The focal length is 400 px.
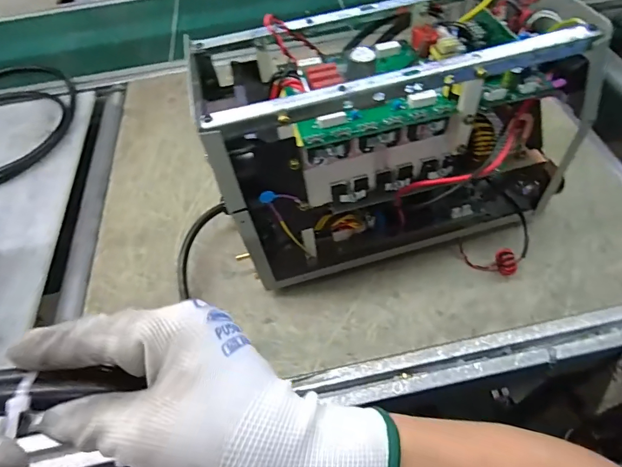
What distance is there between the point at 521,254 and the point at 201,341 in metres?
0.38

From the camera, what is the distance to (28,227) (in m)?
0.59

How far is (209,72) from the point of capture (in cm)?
39.1

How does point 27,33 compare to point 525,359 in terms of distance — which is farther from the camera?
point 27,33

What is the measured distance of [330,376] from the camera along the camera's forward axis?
0.41 meters

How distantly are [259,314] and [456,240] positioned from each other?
9.77 inches

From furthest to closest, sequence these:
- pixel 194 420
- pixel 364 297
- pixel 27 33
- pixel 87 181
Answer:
pixel 27 33 → pixel 87 181 → pixel 364 297 → pixel 194 420

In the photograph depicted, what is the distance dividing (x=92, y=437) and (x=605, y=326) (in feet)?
1.51

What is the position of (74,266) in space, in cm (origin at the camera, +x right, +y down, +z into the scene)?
(-31.2, 4.4, 55.9)

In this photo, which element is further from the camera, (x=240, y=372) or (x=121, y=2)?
(x=121, y=2)

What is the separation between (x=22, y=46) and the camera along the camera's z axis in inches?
35.98

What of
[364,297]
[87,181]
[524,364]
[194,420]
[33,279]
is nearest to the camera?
[194,420]

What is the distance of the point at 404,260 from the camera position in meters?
0.47

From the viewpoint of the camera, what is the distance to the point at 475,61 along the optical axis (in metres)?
0.30

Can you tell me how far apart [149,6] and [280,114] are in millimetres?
880

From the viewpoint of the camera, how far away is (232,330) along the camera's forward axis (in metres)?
0.19

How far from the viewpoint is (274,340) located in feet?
1.43

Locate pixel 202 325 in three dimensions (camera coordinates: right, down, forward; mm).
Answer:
(-47, 40, 177)

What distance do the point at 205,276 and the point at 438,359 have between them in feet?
0.93

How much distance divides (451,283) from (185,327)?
34.8cm

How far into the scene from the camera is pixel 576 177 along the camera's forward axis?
0.51 meters

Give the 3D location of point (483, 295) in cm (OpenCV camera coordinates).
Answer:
(19.5, 7.0, 43.3)

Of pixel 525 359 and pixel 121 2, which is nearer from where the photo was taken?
pixel 525 359
